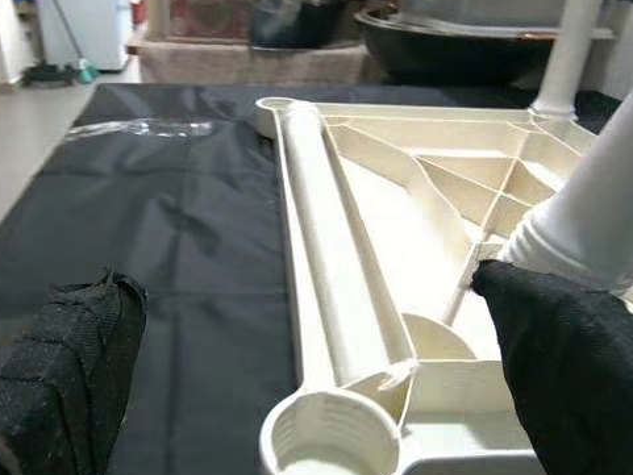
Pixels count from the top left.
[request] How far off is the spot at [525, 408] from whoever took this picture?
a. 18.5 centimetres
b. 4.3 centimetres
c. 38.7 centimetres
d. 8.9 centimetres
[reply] d. 8.9 centimetres
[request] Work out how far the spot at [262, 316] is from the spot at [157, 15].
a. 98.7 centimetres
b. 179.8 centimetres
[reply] a. 98.7 centimetres
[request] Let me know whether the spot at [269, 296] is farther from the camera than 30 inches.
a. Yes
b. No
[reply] b. No
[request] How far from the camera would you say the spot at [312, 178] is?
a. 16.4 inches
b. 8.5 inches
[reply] a. 16.4 inches
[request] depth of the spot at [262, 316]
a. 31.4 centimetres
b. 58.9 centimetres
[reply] a. 31.4 centimetres
